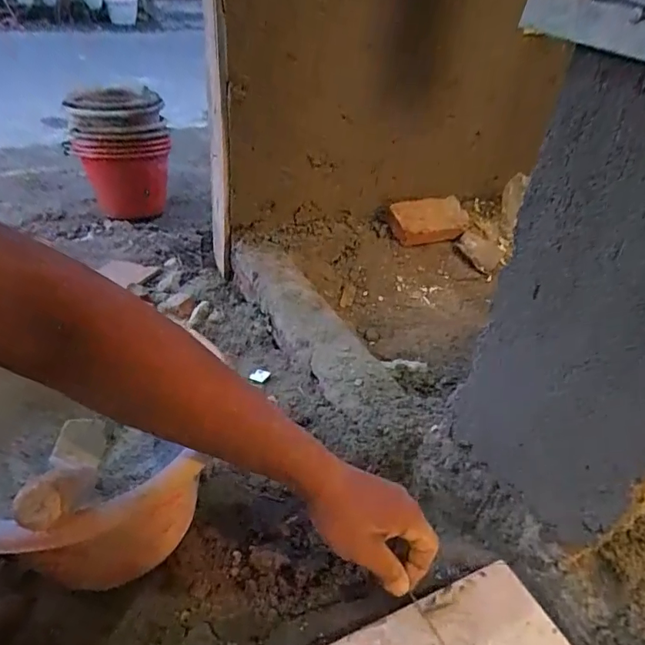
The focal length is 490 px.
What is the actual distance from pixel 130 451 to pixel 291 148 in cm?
68.1

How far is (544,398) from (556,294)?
92mm

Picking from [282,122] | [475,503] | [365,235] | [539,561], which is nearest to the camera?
[539,561]

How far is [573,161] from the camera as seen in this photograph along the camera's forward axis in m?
0.329

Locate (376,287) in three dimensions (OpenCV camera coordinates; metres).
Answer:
(0.114, -0.073, 1.031)

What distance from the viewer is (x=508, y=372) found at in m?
0.442

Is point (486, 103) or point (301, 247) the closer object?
point (486, 103)

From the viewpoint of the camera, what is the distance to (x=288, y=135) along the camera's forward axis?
3.134 feet

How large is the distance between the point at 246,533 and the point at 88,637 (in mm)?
172

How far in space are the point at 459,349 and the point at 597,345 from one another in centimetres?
50.9

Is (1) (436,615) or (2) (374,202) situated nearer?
(1) (436,615)

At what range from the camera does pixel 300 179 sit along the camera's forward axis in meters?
1.109

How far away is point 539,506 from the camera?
0.441 meters

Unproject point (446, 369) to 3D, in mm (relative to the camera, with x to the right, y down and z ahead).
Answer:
(201, 75, 795)

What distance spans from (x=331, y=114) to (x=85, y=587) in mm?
768

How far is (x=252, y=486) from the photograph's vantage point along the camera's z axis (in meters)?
0.593

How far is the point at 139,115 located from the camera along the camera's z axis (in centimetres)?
131.2

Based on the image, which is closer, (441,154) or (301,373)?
(301,373)

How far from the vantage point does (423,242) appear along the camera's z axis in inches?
41.61

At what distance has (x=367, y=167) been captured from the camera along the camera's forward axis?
3.397 ft

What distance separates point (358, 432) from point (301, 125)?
0.572 m

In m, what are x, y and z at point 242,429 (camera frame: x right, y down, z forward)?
(-0.059, 0.078, 0.358)

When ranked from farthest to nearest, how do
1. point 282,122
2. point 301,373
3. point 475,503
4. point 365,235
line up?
1. point 365,235
2. point 282,122
3. point 301,373
4. point 475,503
